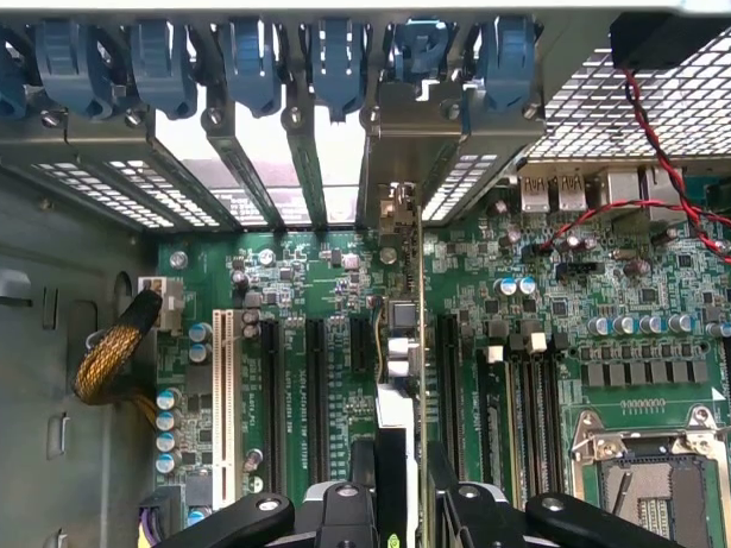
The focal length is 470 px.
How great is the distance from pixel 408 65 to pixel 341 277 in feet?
0.396

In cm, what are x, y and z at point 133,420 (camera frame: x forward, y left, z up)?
(20.3, 10.2, -6.4)

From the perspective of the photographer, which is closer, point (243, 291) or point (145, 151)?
point (145, 151)

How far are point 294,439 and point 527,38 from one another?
182 mm

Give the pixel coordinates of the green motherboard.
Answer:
(542, 346)

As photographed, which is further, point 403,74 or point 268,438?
point 268,438

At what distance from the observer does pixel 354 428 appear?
8.50 inches

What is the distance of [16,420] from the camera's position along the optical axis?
135 millimetres

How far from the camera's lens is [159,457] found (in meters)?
0.204

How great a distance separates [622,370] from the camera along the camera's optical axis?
221 millimetres

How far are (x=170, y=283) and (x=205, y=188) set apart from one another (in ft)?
0.196

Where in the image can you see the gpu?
(397, 346)

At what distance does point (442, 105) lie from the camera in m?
0.121

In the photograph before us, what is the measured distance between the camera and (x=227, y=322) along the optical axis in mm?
206

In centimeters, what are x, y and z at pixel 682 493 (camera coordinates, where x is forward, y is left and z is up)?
(21.7, -15.0, -10.4)

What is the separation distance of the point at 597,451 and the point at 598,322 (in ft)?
0.196

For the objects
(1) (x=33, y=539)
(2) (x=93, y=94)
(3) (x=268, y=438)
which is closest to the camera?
(2) (x=93, y=94)

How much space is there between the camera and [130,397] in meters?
0.197

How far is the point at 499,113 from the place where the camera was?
0.124m
